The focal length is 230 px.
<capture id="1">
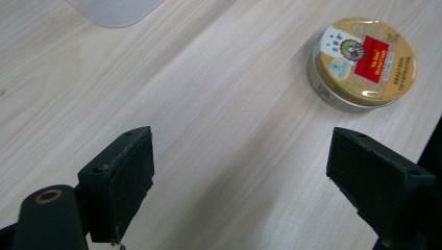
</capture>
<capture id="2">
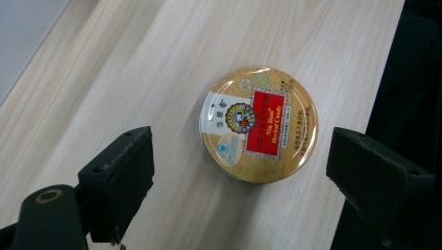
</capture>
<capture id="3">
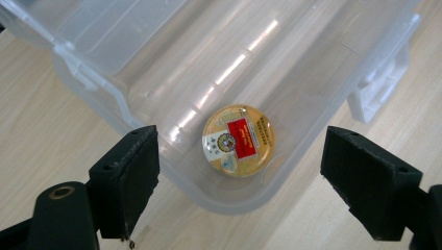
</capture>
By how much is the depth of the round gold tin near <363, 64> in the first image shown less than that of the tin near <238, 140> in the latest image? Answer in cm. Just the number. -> 5.9
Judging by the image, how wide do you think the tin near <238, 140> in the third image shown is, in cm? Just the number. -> 6.8
